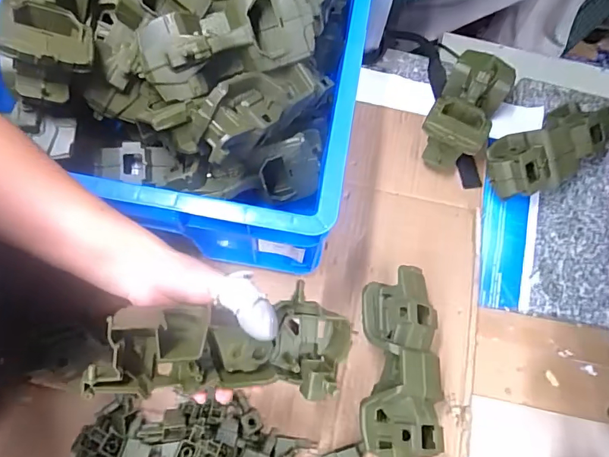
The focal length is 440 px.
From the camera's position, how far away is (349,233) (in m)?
0.555

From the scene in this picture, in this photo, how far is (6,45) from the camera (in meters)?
0.370

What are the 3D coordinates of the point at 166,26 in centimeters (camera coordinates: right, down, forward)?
(-13.3, -19.6, 42.3)

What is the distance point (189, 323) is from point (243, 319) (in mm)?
45

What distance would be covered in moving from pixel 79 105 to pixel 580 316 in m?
0.623

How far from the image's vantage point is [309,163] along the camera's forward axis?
0.476 m

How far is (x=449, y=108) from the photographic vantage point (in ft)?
1.856

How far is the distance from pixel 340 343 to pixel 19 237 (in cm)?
25.4

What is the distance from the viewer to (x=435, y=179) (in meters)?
0.587

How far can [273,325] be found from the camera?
0.300 m

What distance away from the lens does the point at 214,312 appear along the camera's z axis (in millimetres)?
317

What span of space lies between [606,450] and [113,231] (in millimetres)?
539

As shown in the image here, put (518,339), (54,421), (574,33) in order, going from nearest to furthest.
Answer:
(54,421)
(518,339)
(574,33)

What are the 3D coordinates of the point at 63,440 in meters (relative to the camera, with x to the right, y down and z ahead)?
(-0.249, 0.219, 0.449)

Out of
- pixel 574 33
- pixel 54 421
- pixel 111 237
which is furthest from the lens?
pixel 574 33

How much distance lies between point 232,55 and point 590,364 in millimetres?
526

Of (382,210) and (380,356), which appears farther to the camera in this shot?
(382,210)

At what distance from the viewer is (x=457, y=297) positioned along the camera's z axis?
523 millimetres

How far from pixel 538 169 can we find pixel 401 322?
260 millimetres

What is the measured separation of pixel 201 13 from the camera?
475mm

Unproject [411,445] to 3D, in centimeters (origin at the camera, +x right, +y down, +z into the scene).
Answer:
(9.6, 19.7, 39.9)

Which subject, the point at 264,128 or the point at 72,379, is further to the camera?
the point at 72,379

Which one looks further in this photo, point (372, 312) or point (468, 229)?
point (468, 229)
